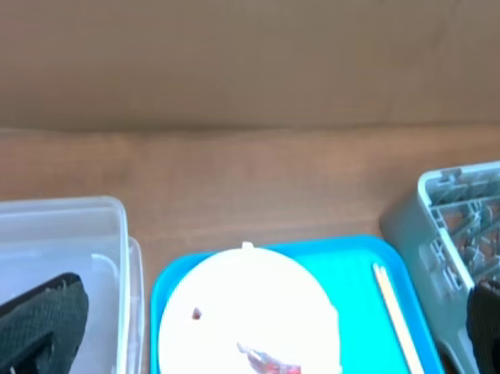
(1) Which horizontal and vertical shift centers the end effector on the chopsticks seen at <394, 319> in m? Round it. Number only. Count left and up as positive.
Solution: -0.13, -0.30
(2) Horizontal and vertical move so the jaws point at the white plate seen at <241, 313> in m? Round it. Number only. Use signs: + is left and up.
Solution: 0.04, -0.28
(3) I'd like the distance from the camera to the chopsticks seen at <394, 319>. Use m. Round it. Number only.
Solution: 0.46
